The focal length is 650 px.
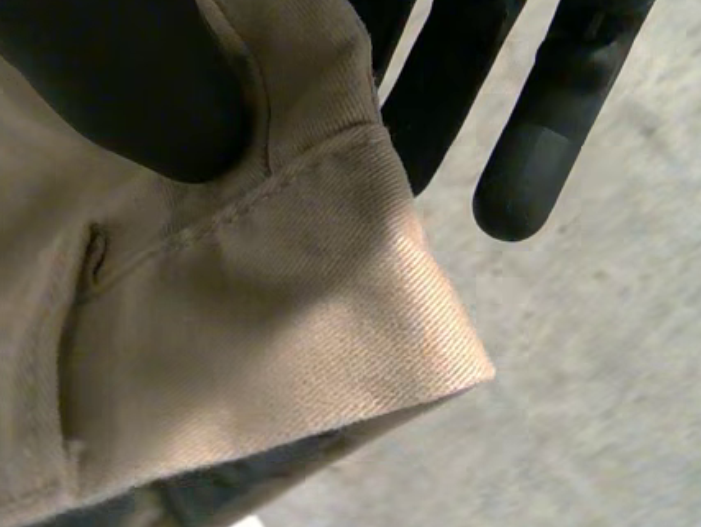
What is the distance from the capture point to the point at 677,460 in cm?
64.9

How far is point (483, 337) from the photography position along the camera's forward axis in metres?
0.672

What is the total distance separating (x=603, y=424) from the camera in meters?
0.658

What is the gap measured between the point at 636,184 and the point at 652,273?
0.087m

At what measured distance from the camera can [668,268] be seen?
637mm

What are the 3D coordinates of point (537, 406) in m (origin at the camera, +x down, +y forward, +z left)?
(0.142, 0.668, -0.186)

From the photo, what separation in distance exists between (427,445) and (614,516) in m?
0.190

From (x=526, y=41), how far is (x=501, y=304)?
0.868 feet

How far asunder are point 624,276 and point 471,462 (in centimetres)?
24.1

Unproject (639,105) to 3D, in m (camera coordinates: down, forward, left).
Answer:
(-0.153, 0.629, -0.278)

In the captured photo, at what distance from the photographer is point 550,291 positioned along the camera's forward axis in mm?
658

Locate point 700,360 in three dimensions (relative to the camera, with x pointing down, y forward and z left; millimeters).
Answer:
(91, 638, -331)

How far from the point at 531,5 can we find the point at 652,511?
509 mm

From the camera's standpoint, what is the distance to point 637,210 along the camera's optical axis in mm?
638

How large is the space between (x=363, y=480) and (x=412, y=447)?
0.065 meters

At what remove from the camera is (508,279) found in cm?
66.4

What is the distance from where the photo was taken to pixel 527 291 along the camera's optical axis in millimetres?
661

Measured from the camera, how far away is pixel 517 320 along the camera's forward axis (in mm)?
665
